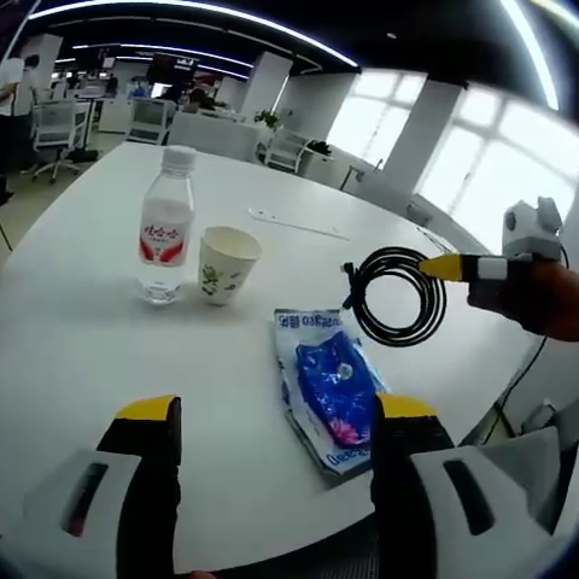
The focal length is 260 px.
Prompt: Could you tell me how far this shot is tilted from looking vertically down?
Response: ~56°

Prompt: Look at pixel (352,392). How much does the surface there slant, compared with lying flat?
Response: ~15°

